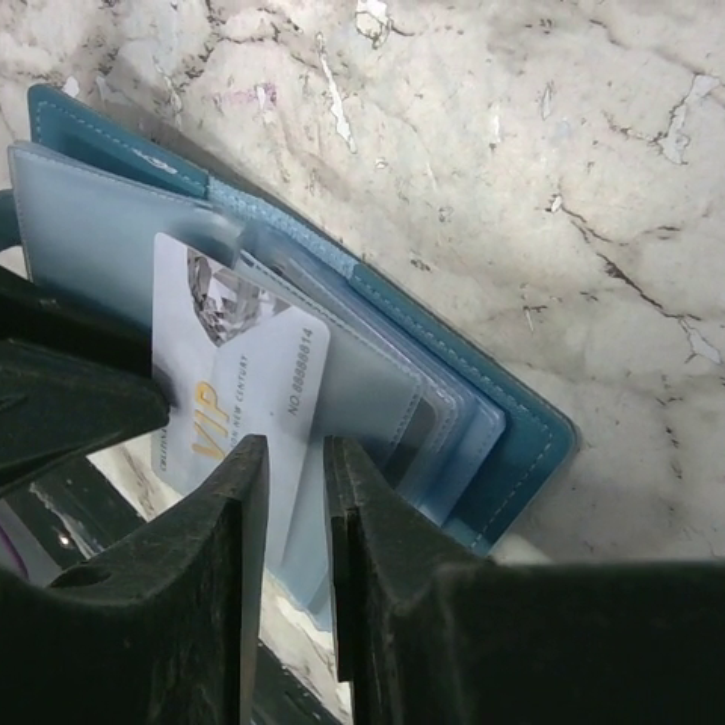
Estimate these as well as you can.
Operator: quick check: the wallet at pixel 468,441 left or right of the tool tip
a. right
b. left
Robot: a. right
